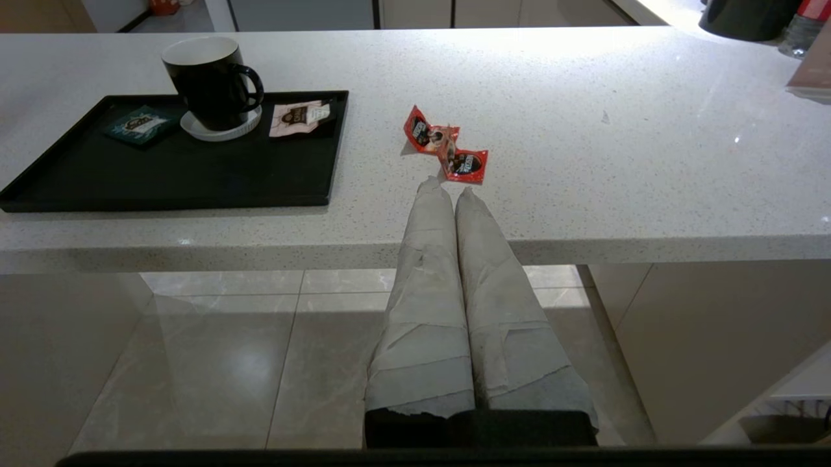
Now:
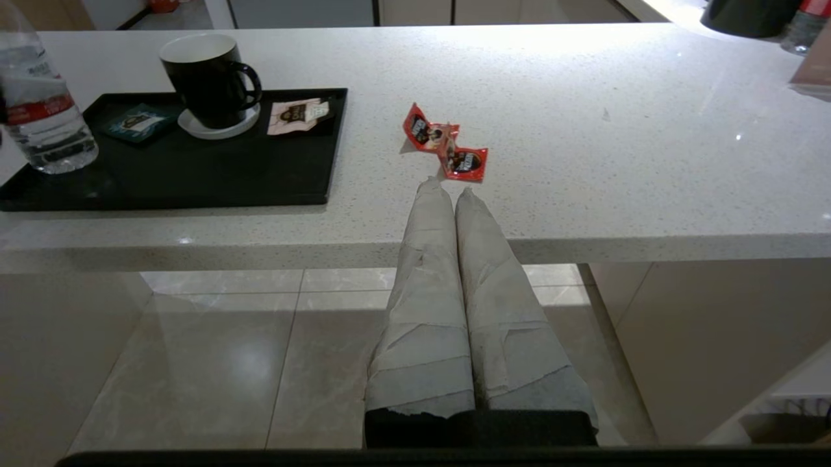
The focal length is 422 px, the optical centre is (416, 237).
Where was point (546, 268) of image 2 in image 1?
[546, 270]
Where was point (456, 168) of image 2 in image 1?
[456, 170]
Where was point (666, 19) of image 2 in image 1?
[665, 23]
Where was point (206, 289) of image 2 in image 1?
[206, 291]
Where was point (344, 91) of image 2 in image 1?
[345, 93]
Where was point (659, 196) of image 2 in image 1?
[658, 198]
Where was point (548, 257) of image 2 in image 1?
[547, 258]
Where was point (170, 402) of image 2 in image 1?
[170, 404]
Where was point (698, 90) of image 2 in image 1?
[696, 93]
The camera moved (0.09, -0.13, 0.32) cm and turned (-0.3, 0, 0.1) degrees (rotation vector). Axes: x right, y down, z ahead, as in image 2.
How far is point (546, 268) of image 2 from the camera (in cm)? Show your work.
Same point in image 1: (546, 270)
Lens distortion: small
Corrected for the turn = (546, 270) rotated by (0.3, 0, -0.1) degrees = (546, 268)
Parallax in x = 546 - 546 = 0 px, too small to triangulate
Estimated depth ≈ 157.4 cm
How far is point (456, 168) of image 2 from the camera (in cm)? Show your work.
Same point in image 1: (456, 170)
Lens distortion: small
Corrected for the turn = (456, 170) rotated by (0.3, 0, -0.1) degrees = (456, 168)
Parallax in x = 456 - 456 = 0 px, too small to triangulate
Estimated depth ≈ 47.9 cm
